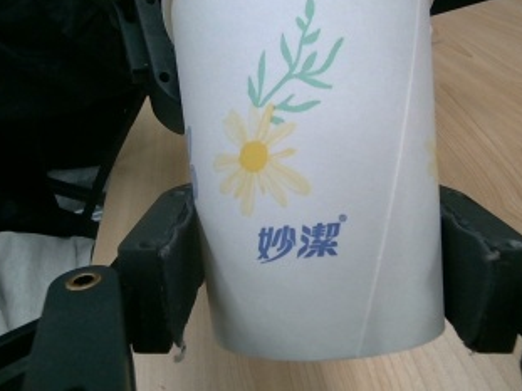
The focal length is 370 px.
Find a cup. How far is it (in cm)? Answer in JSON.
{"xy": [311, 172], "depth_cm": 6.7}
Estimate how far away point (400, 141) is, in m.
0.069
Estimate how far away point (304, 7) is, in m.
0.063
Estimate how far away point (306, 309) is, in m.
0.070
